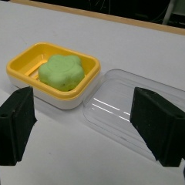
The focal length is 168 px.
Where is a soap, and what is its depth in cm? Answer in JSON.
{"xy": [61, 72], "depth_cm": 22.3}
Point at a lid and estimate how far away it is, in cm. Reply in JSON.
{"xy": [119, 97], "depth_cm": 24.3}
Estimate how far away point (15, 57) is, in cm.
26.9
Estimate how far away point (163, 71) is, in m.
0.278
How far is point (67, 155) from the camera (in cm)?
19.0
